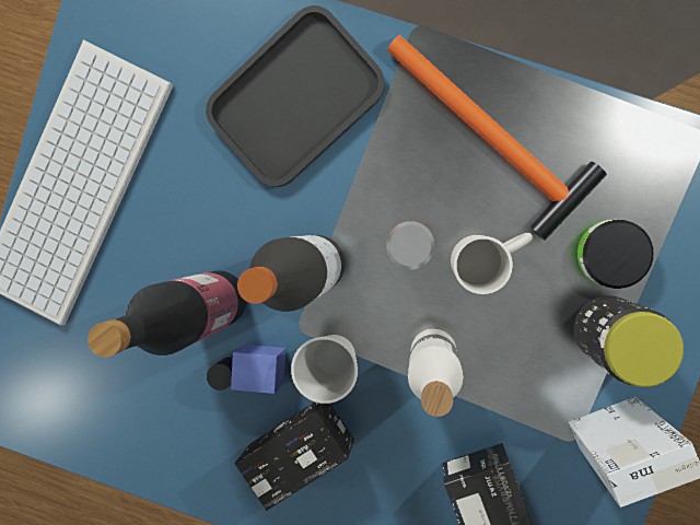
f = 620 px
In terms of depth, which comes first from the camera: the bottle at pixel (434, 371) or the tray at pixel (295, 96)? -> the bottle
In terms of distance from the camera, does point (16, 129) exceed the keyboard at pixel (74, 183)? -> yes
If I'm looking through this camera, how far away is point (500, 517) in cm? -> 74.8 centimeters
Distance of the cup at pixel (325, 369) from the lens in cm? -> 82.9 centimeters
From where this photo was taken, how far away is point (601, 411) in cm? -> 78.6 centimeters
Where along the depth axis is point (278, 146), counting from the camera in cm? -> 82.0 centimeters
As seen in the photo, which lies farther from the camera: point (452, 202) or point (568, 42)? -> point (568, 42)
